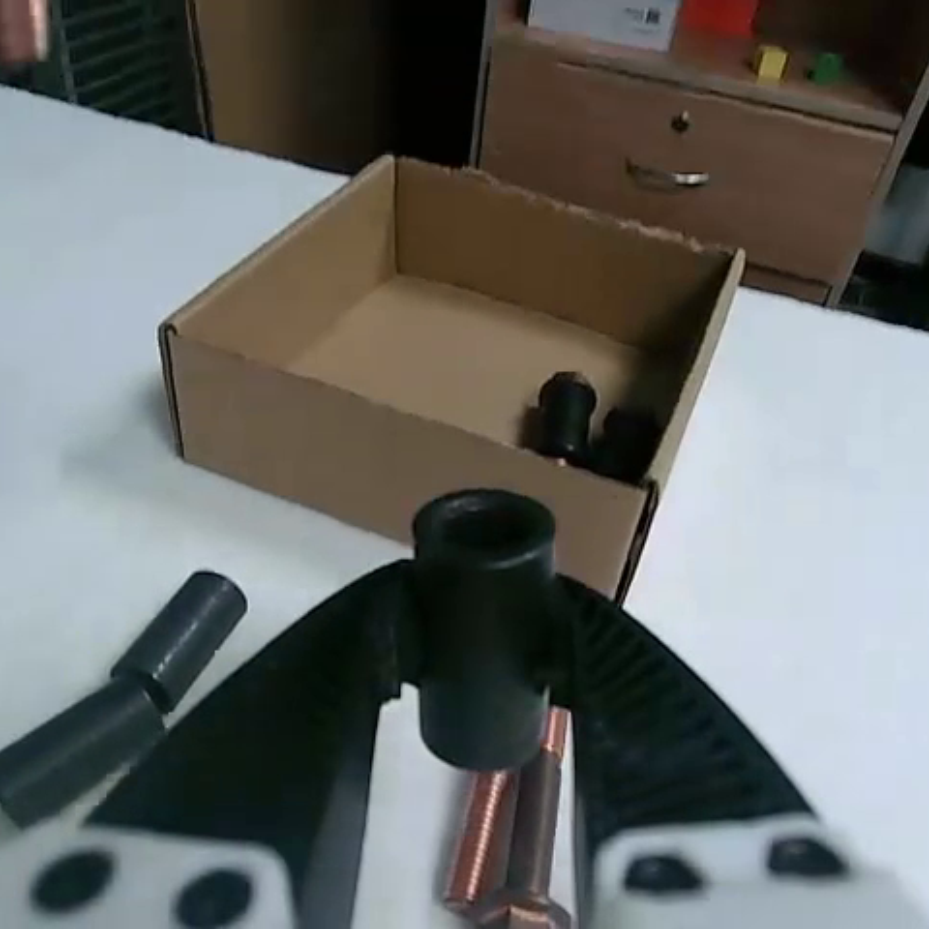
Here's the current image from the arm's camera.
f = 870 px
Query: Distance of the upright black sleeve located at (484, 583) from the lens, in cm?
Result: 11.6 cm
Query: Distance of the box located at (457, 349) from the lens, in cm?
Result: 35.7 cm
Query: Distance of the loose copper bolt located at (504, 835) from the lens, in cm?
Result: 20.1 cm
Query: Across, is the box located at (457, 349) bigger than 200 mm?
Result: no
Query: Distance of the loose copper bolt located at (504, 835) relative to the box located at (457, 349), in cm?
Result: 20.6 cm
